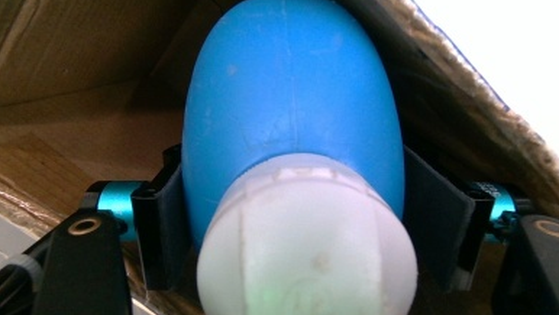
**The point at x=81, y=283 or the point at x=118, y=139: which one is farther away from the camera?**
the point at x=118, y=139

**Looking at this photo, is the point at x=555, y=28 farther from the camera than the blue bottle @ x=291, y=106?**
yes

**If I'm looking through this camera, how far away is the point at x=164, y=109 (centimeters)?**
19.2 cm

**Please estimate how far the point at x=170, y=281 lies from the blue bottle @ x=291, y=106. I need it in centimeters.**
5.1 cm

**Checking: how far is the point at x=472, y=137 from the point at x=81, y=283 (centimeters)?**
10.4 cm

**depth of the point at x=472, y=137
I need it in centimeters.**
9.4 cm

